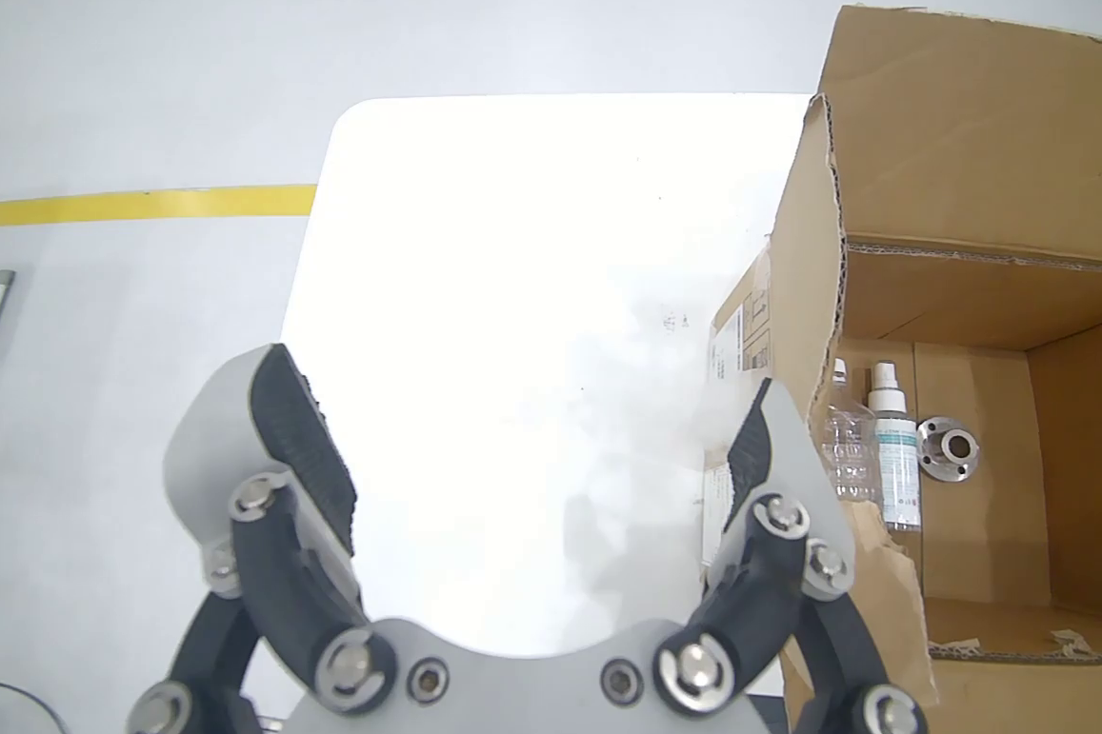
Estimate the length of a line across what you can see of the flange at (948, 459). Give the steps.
Real span ~ 5.5 cm
Opposite edges: (948, 418), (948, 482)
Apparent span = 482 - 418 = 64 px
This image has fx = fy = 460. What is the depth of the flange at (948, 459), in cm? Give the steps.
Depth = focal length * real span / apparent span = 460 * 5.5 / 64 = 39.5 cm
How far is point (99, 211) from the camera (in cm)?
134.0
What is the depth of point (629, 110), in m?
0.51
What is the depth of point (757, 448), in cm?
10.6
